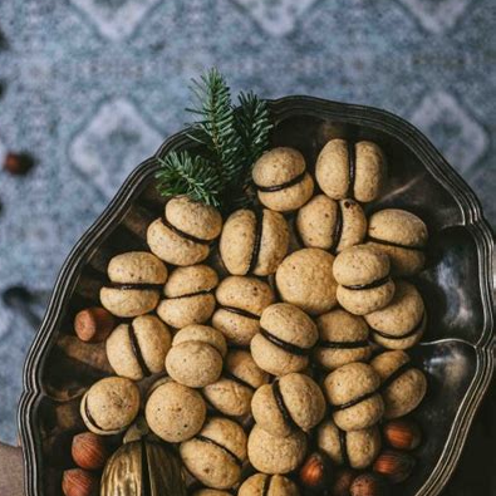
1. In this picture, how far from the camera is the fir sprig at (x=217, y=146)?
approximately 602 mm
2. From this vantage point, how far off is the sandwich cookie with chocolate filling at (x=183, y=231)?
approximately 606 mm
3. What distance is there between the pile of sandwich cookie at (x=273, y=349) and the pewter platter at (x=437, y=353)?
approximately 85 mm
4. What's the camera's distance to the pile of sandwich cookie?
approximately 592 mm
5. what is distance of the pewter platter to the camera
approximately 615 mm
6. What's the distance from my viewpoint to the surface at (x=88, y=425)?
approximately 606 mm
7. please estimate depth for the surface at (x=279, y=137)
approximately 619 mm
